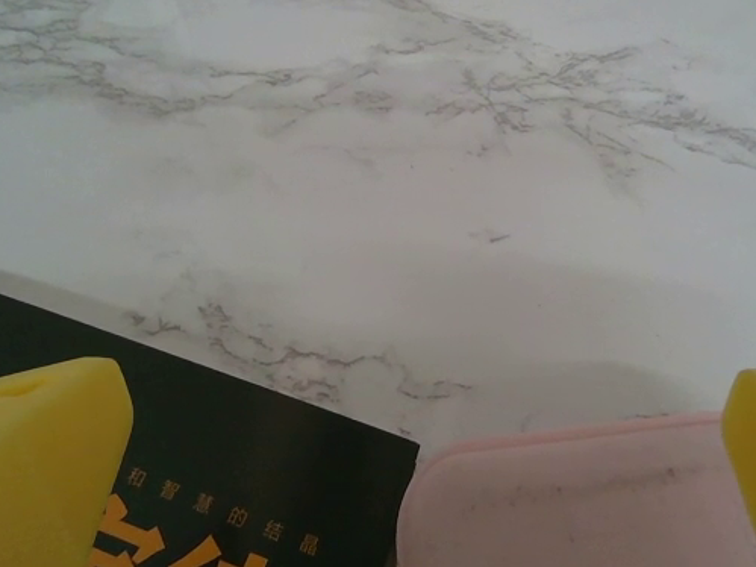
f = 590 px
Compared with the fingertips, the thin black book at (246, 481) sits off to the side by 3.9 centimetres to the left.
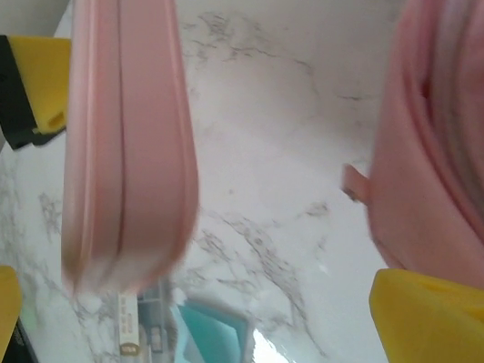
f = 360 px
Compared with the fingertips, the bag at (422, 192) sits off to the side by 6.7 centimetres to the right.
